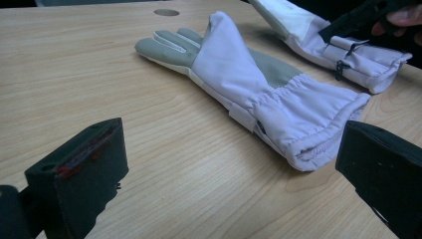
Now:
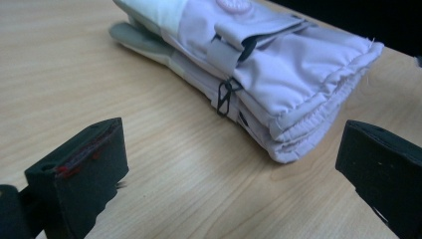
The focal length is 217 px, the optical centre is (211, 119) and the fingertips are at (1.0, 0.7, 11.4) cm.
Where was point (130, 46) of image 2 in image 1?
[153, 59]
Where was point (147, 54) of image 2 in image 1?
[169, 65]
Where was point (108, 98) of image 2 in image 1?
[132, 105]
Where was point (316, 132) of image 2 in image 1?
[333, 146]
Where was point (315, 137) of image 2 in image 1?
[331, 151]
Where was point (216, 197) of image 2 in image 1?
[231, 204]
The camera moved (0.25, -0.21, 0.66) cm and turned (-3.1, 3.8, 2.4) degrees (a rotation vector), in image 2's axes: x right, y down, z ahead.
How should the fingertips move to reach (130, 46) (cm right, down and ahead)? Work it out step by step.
In image 1: (153, 59)
Lens distortion: small
Without the rotation = (153, 59) rotated by (3.1, -3.8, -2.4) degrees = (133, 48)
Parallax in x = 133 - 130 = 3 px, too small to triangulate
Estimated depth ≈ 22.8 cm
Right of the camera = (x - centre x) × depth / focal length = (130 - 211) × 22.8 / 217 = -8.5 cm
Down from the camera = (y - centre y) × depth / focal length = (46 - 119) × 22.8 / 217 = -7.7 cm
Offset = (right, down, depth) - fingertips = (-8.5, -7.7, 22.8) - (1.0, 0.7, 11.4) = (-9.5, -8.4, 11.4) cm
Between the fingers? no
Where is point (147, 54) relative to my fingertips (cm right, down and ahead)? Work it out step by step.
In image 1: (169, 65)
Lens distortion: small
Without the rotation = (169, 65) rotated by (3.1, -3.8, -2.4) degrees = (151, 54)
Parallax in x = 151 - 147 = 4 px, too small to triangulate
Estimated depth ≈ 22.1 cm
Right of the camera = (x - centre x) × depth / focal length = (147 - 211) × 22.1 / 217 = -6.5 cm
Down from the camera = (y - centre y) × depth / focal length = (54 - 119) × 22.1 / 217 = -6.6 cm
Offset = (right, down, depth) - fingertips = (-6.5, -6.6, 22.1) - (1.0, 0.7, 11.4) = (-7.5, -7.3, 10.7) cm
Between the fingers? no
